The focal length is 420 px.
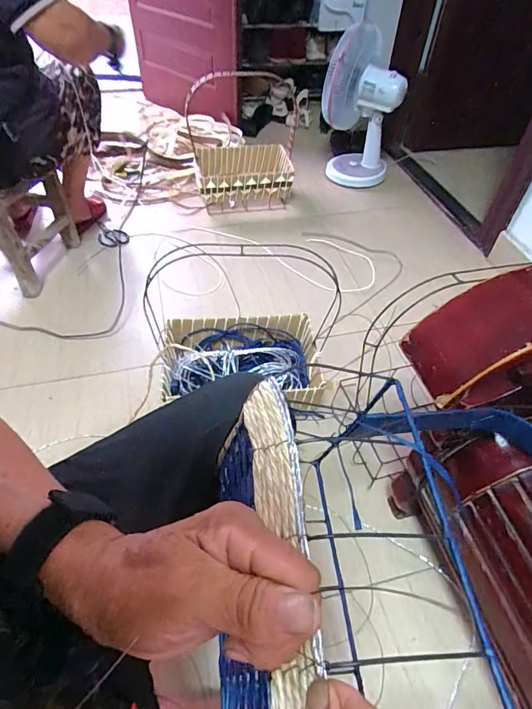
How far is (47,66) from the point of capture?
113.4cm

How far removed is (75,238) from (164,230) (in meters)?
0.317

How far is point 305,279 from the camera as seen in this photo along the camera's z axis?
1.330m

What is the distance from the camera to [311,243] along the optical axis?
137.5cm

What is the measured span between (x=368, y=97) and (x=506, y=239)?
2.318 ft

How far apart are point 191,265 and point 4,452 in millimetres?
1105

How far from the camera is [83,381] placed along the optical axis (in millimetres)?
1058

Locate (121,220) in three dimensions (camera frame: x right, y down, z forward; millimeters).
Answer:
(-535, -494, 1565)

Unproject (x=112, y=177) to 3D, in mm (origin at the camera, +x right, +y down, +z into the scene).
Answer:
(-592, -679, 1626)

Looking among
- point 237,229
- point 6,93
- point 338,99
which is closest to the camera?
point 6,93

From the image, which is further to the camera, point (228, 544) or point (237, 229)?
point (237, 229)

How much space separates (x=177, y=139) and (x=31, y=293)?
38.61 inches

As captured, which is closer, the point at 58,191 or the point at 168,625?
the point at 168,625

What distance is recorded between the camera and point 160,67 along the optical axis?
2.114 m

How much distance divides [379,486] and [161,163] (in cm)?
139.9

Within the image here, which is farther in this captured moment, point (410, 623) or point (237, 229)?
point (237, 229)

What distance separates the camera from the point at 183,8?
170.8 centimetres

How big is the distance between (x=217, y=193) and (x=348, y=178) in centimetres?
59.0

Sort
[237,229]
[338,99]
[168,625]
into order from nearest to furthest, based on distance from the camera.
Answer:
[168,625], [237,229], [338,99]

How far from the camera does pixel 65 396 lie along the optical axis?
103.1 centimetres

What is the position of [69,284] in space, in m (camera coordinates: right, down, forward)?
(-0.663, -0.235, 1.424)

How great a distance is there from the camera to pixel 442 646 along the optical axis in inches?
27.94

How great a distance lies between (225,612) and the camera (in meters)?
0.173
